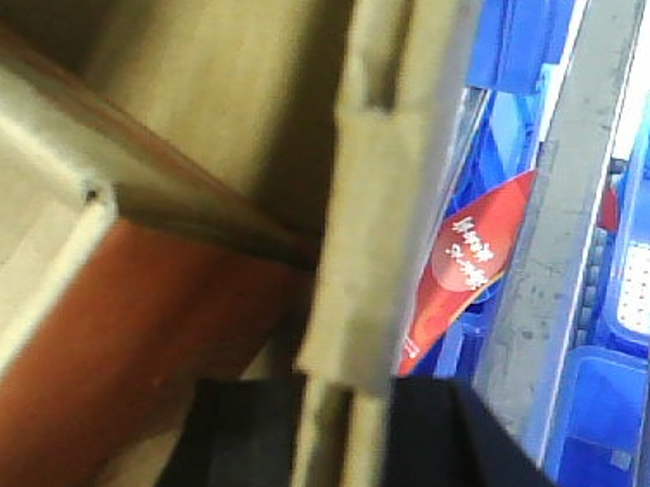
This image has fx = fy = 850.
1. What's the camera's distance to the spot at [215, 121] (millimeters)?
Approx. 250 mm
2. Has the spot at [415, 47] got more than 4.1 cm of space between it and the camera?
Yes
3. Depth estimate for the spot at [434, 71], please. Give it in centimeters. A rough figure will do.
Approx. 8 cm
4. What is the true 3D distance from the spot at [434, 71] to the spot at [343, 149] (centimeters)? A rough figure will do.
Approx. 1 cm
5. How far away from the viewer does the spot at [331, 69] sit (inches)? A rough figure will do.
Approx. 10 in
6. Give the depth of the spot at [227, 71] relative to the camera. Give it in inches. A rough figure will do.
Approx. 10 in
